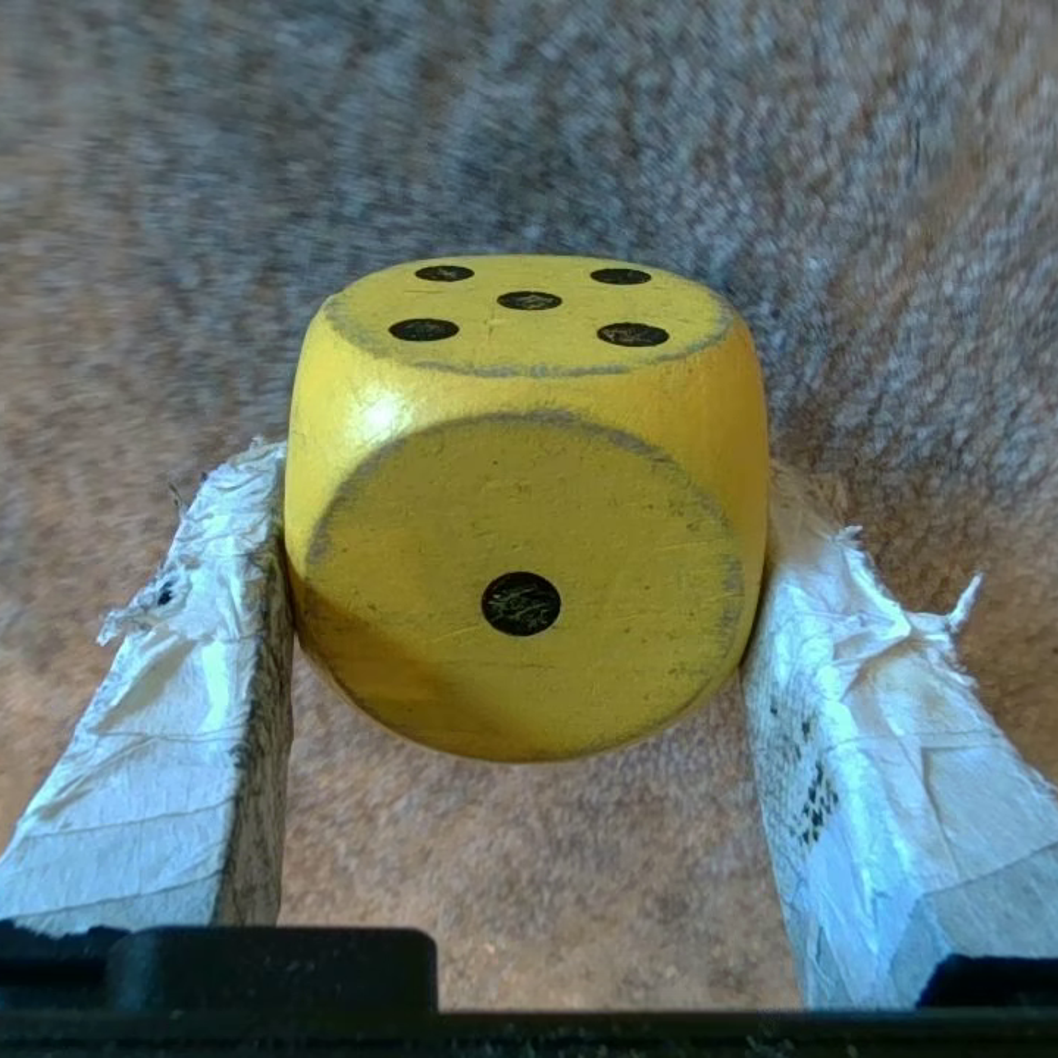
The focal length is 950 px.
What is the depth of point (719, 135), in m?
0.137
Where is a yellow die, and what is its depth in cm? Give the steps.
Location: (528, 465)
Edge pixels: (285, 508), (764, 508)
Apparent span = 764 - 285 = 479 px
Actual span ≈ 5.8 cm
Depth = focal length * actual span / apparent span = 950 * 5.8 / 479 = 11.5 cm
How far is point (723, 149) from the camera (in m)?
0.138
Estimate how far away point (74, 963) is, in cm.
7.3
